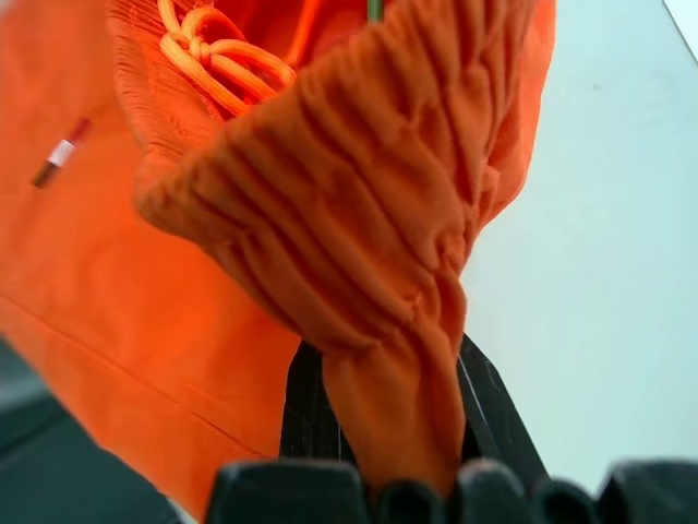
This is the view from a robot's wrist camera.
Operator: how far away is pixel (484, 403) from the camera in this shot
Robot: around 6.3 cm
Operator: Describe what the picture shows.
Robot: A black gripper is at the gathered elastic waistband of an orange garment with an orange drawstring, lying on a pale surface.
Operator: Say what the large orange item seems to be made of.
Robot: It seems to be made of woven fabric.
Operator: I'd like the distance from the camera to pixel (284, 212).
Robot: around 6.6 cm
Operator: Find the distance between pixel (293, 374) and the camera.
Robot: around 6.7 cm
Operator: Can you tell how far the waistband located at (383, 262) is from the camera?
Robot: around 6.1 cm
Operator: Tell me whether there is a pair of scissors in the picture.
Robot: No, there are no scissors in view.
